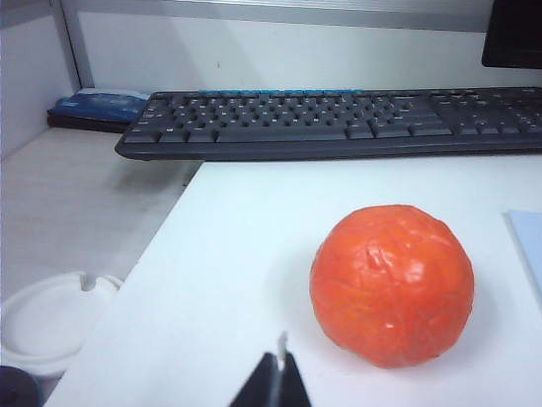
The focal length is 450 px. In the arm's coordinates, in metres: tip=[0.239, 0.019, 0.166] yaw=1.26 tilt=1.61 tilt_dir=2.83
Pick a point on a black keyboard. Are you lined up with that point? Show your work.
Black keyboard: at (365, 122)
Where the gripper would land, going straight down: below the image
Gap right in the image ≈ 0.049 m
Gap up in the image ≈ 0.326 m
Image right, in the arm's axes = (cos(yaw), sin(yaw)) = (cos(1.26), sin(1.26)) = (0.306, 0.952)
Image up, in the arm's axes = (-sin(yaw), cos(yaw)) = (-0.952, 0.306)
Move = gap right × image right + gap up × image up = 0.049 × (0.306, 0.952) + 0.326 × (-0.952, 0.306) = (-0.295, 0.146) m
Goal = tip + move = (0.239, 0.019) + (-0.295, 0.146) = (-0.056, 0.165) m
Distance to move = √((-0.295)² + 0.146²) = 0.329 m
Lined up (within 0.02 m)? 0.329 ≥ 0.02, so no
